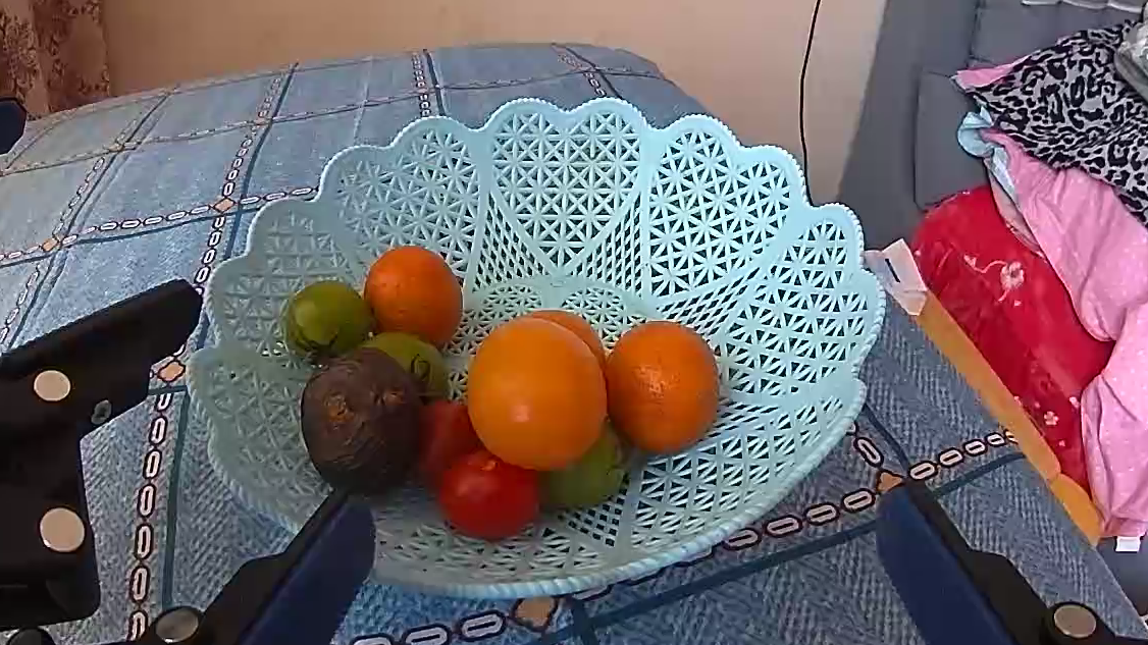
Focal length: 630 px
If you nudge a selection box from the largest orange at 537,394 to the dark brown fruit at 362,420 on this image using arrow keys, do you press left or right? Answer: left
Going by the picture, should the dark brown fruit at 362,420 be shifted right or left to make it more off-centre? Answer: left
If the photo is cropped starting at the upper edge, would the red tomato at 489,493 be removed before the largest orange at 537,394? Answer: no
